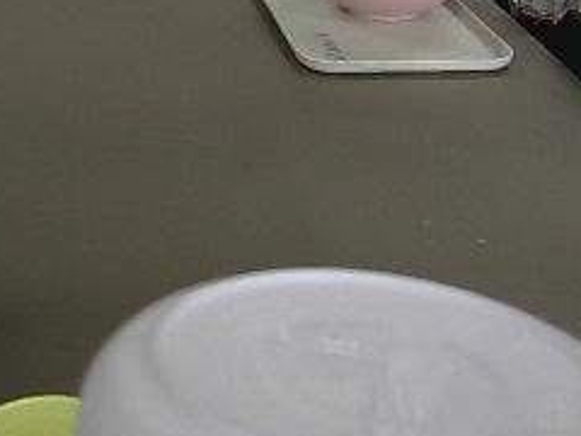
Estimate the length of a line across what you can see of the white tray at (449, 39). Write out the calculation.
True size ≈ 25.9 cm
Opposite edges: (271, 15), (513, 54)
Size in the image = √((513 − 271)² + (54 − 15)²) = 245 px
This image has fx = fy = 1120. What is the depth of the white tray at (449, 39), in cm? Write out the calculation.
Depth = focal length × true size / size in the image = 1120 × 25.9 / 245 = 118.4 cm
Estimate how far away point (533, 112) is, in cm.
100.5
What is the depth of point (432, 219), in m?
0.815
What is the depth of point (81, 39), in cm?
113.7
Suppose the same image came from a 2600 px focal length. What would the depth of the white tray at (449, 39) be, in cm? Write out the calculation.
Depth = focal length × true size / size in the image = 2600 × 25.9 / 245 = 274.9 cm
